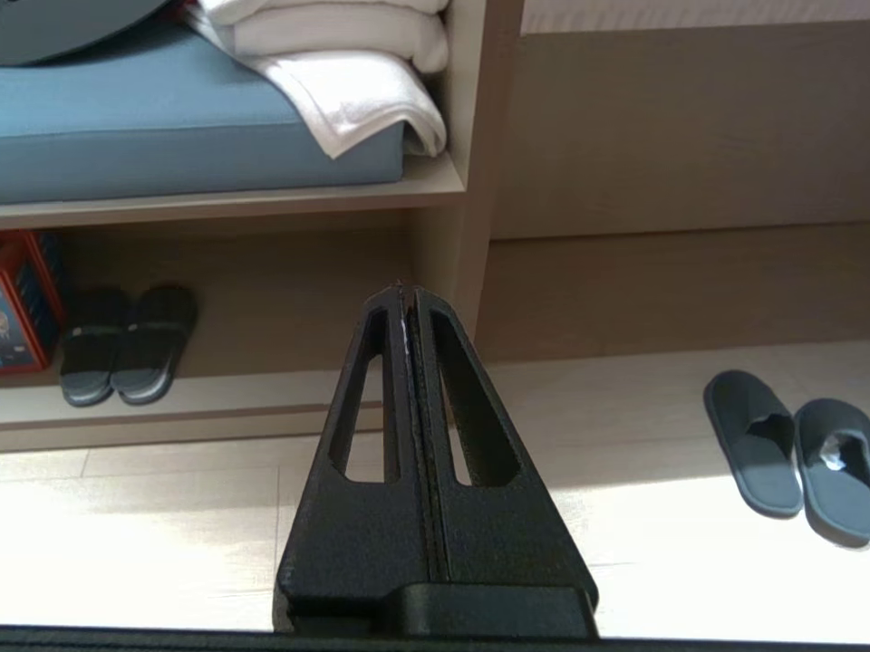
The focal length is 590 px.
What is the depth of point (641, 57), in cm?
111.8
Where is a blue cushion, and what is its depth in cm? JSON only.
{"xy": [140, 119], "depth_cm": 65.6}
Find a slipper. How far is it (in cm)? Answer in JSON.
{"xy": [749, 415], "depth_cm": 91.7}
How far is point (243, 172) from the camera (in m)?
0.685
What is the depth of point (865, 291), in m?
1.193
